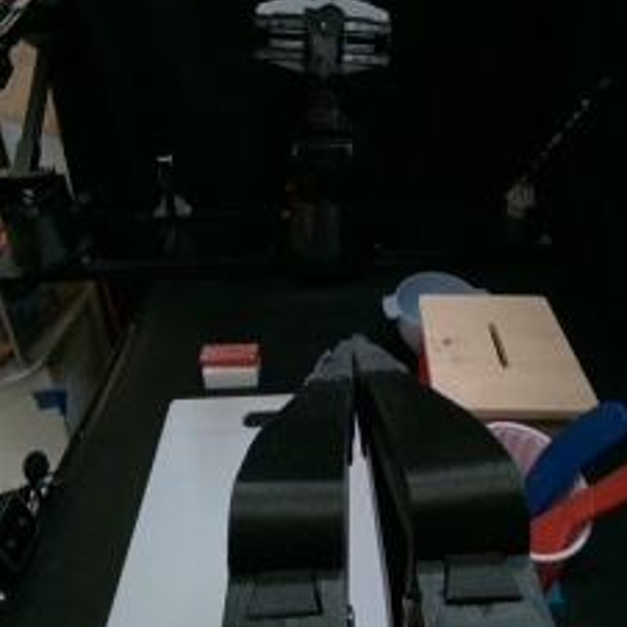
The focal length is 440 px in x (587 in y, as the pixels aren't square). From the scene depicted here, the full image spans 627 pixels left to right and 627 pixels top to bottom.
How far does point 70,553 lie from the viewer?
0.43 meters

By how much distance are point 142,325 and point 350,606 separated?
47.1 cm

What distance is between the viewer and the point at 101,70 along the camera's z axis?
2.517ft

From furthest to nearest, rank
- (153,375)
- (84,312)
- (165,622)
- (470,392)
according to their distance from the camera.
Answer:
(84,312) → (153,375) → (470,392) → (165,622)

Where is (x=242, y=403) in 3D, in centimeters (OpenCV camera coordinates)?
(-9.1, 8.7, 56.5)

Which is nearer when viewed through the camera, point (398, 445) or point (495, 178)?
point (398, 445)

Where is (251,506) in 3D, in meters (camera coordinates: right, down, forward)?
(-0.010, 0.024, 0.072)

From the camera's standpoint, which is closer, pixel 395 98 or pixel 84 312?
pixel 395 98

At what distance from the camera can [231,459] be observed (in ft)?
1.65

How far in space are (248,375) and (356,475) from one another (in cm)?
18.2

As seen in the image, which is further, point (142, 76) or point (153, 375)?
point (142, 76)

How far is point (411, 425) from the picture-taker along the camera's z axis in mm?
88

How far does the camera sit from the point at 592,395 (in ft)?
1.44

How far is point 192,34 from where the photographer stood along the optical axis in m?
0.78

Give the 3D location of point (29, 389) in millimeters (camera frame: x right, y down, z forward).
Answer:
(-554, 111, 864)

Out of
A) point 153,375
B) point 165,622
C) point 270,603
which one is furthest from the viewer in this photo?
point 153,375

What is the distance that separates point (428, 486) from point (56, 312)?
1.04m

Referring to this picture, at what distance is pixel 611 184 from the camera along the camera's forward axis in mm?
646

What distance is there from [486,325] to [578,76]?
432 millimetres

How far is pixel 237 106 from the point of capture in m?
0.82

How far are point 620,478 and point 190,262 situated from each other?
2.262 feet

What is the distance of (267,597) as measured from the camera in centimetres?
6.9

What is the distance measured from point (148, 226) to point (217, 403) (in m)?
0.43
